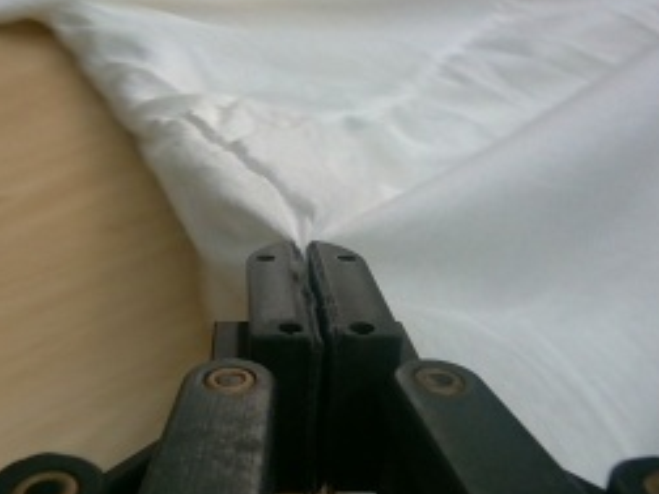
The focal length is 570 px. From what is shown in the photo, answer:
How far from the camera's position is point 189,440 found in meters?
0.061

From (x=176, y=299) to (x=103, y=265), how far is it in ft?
0.144

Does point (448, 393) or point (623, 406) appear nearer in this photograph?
point (448, 393)

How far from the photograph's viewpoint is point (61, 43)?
0.398 metres

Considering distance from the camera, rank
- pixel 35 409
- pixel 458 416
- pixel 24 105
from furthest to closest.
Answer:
pixel 24 105, pixel 35 409, pixel 458 416

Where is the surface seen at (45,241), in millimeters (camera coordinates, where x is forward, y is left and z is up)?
(282, 150, 3)

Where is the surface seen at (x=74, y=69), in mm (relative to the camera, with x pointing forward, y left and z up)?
(381, 178, 125)

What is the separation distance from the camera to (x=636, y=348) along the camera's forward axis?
0.279 m

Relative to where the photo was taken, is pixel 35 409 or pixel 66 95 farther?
pixel 66 95

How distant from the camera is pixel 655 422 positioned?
0.833ft

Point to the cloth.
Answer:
(532,165)

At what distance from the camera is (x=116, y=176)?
12.60 inches

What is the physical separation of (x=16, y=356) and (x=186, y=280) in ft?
0.285

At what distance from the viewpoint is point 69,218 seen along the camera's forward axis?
0.295 meters

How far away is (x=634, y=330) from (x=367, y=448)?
24.1 cm

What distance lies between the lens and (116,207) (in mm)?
304

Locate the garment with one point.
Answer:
(265, 158)

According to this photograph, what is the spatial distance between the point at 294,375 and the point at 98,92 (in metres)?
0.343

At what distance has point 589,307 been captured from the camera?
0.291 meters
